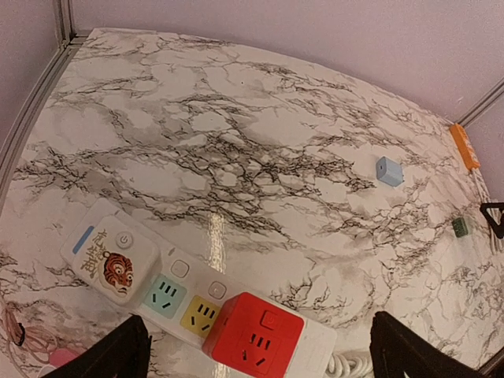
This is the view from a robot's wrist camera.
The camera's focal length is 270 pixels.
Which horizontal direction does the red socket block at (254, 335) take toward the power strip in this image, right or left?

Left.

Is the power strip located up or down from the red socket block at (254, 335), as seen in the picture?

Up.

